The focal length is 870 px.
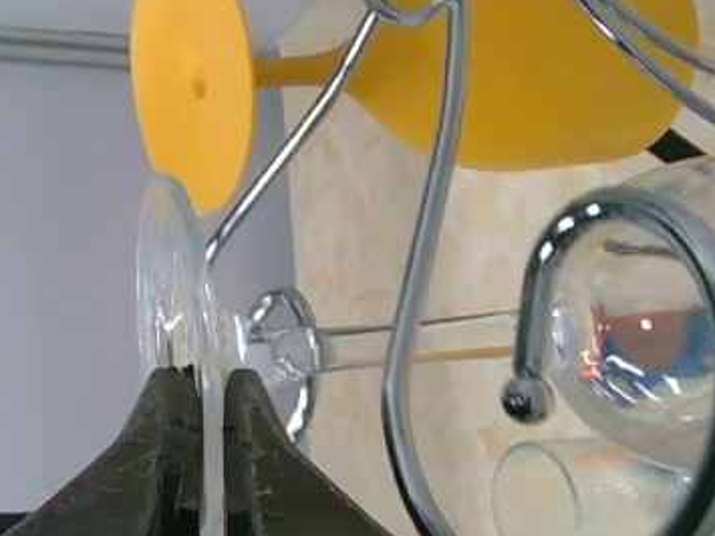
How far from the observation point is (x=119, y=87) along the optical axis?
0.98 meters

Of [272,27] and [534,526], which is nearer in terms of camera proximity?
[534,526]

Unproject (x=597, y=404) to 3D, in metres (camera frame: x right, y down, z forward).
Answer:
(0.049, 0.029, 0.192)

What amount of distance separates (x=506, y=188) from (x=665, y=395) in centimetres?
48.1

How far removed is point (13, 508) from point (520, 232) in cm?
57.2

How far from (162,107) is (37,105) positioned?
0.75 m

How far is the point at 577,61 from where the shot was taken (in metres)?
0.28

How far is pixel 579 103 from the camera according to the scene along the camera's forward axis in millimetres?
282

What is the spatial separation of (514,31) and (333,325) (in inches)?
25.40

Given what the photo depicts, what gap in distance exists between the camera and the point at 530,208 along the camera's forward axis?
631mm

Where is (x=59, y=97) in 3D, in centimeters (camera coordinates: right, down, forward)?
(-33.5, -19.1, 94.1)

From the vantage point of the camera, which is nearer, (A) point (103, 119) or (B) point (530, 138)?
(B) point (530, 138)

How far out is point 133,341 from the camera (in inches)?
36.75

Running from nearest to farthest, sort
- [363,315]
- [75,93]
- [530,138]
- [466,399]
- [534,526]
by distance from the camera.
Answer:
1. [530,138]
2. [534,526]
3. [466,399]
4. [363,315]
5. [75,93]

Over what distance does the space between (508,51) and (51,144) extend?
0.77 metres

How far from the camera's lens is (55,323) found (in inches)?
35.30

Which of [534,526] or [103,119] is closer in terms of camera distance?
[534,526]

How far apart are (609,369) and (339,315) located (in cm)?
69.9

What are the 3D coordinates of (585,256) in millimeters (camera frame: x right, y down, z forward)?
(46, -2, 188)

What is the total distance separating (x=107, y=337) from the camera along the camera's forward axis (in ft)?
3.02

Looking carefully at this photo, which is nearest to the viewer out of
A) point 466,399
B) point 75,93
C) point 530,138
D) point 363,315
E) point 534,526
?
point 530,138

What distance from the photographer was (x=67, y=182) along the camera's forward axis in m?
0.93

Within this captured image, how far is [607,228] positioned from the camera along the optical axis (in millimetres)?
186
